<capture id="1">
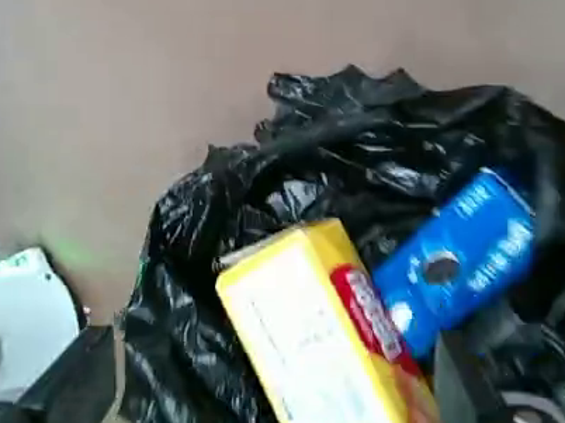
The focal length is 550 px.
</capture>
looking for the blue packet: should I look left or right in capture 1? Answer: right
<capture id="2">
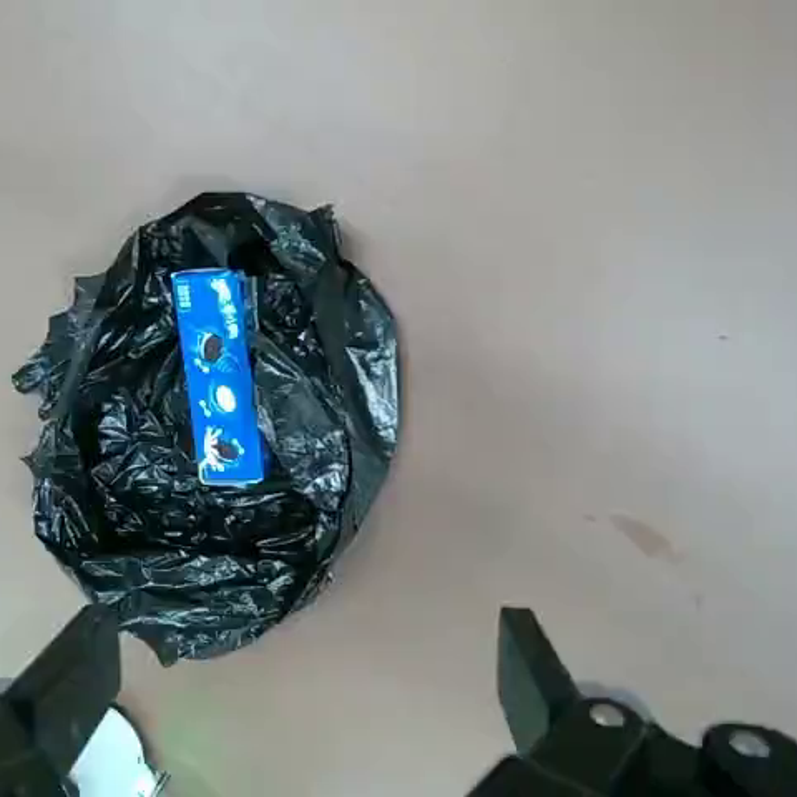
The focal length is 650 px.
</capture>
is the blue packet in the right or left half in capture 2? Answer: left
